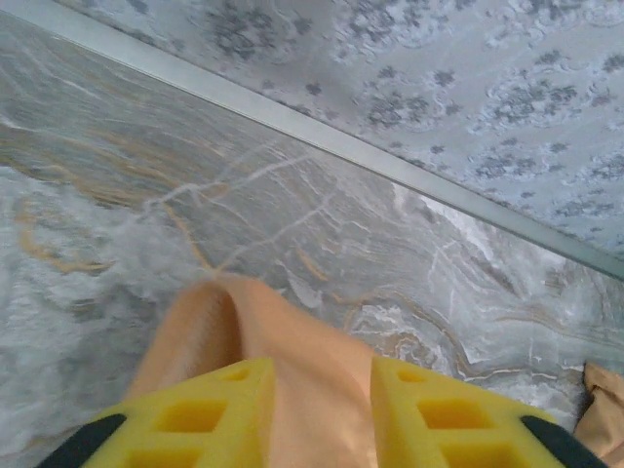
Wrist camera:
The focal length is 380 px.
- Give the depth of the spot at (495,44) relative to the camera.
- Estimated at 20.1 cm.
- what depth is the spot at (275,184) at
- Its depth is about 25.6 cm.
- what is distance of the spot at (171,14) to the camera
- The camera is 21.9 cm from the spot at (171,14).
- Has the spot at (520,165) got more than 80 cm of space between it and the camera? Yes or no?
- no
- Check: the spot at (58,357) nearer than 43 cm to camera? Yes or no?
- yes
